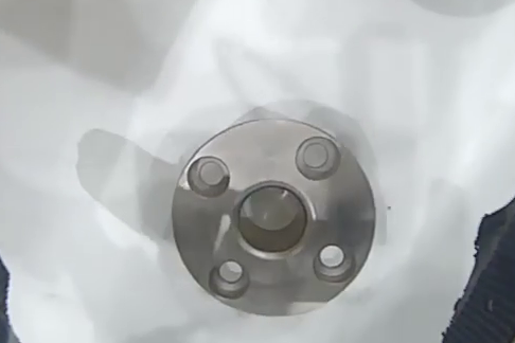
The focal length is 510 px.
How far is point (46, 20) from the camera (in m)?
0.156
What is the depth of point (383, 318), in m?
0.162
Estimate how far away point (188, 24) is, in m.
0.153
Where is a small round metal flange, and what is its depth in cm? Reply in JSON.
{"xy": [270, 231], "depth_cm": 14.3}
